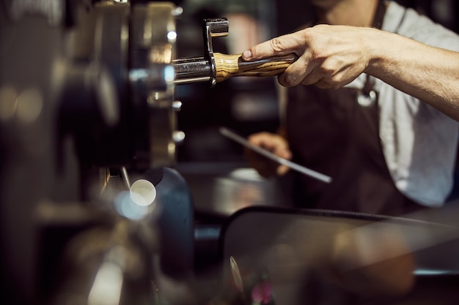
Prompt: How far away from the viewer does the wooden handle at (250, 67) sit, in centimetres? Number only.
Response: 114.1

